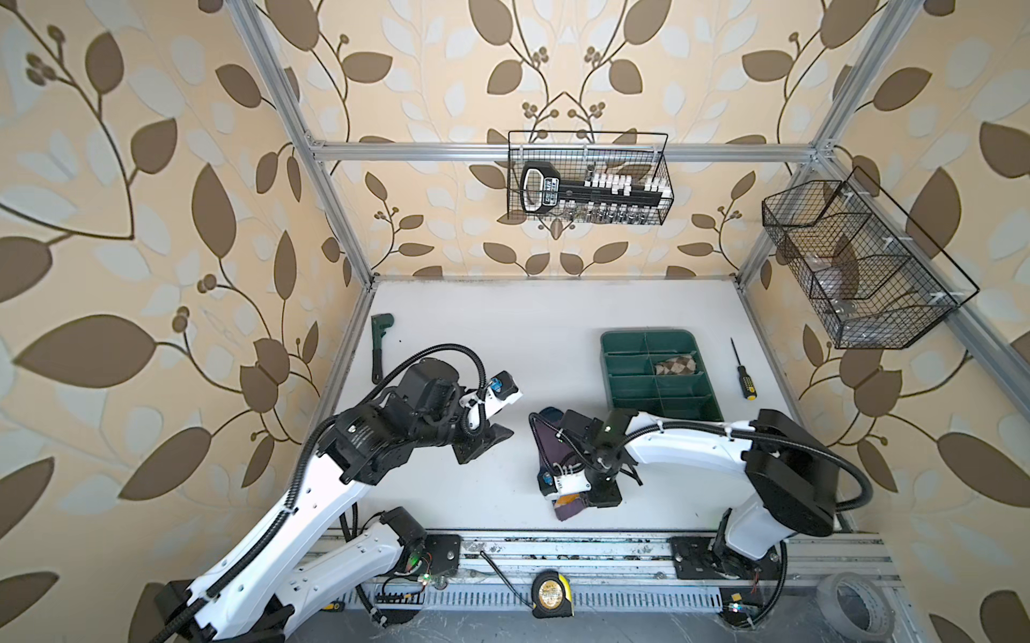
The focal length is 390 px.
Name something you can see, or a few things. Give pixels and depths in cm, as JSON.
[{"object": "yellow black tape measure", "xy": [551, 591], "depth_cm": 68.9}, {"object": "aluminium base rail", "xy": [500, 572], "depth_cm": 73.5}, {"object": "green pipe wrench black handle", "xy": [379, 321], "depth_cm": 110.1}, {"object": "black socket set holder", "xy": [598, 198], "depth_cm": 84.6}, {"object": "clear tape roll", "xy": [858, 607], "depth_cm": 70.1}]
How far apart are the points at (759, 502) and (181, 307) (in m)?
0.858
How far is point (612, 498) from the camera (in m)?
0.721
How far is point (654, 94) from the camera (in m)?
0.850
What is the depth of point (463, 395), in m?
0.604
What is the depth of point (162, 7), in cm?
65.5
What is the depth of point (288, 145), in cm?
89.4
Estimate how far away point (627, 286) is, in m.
1.218
